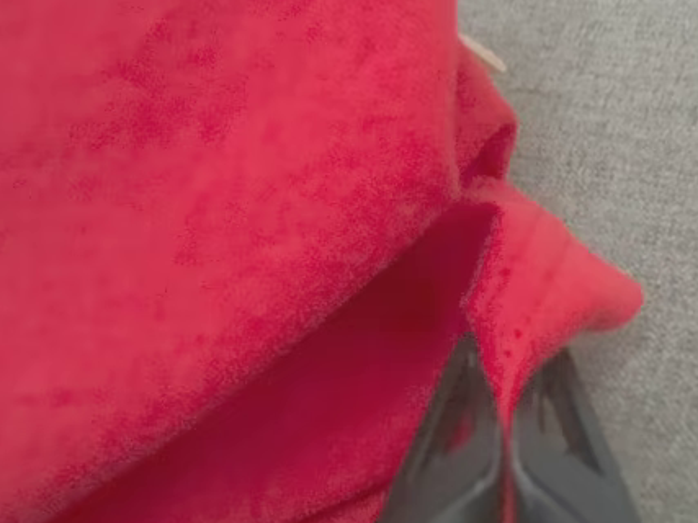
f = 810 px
**How far from the camera would you say the spot at 463,473 is? Use centimetres. Number only.**
7.9

**How far from the camera would you say the spot at 411,504 is? Use centimetres. Number only.**
7.7

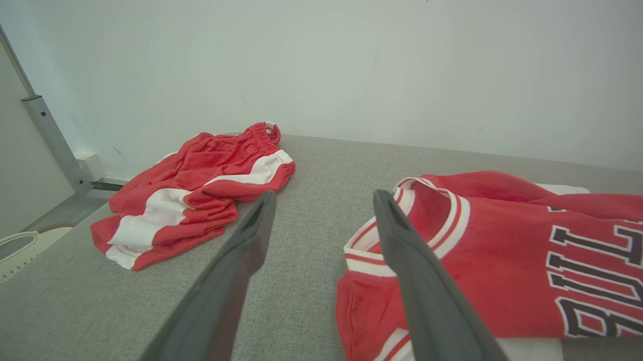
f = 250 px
**How far from the camera would you say the spot at 365,266 is? Use centimetres. Number only.**
17.2

**How far from the camera would you say the spot at 448,15 is? Use centimetres. Number only.**
46.9

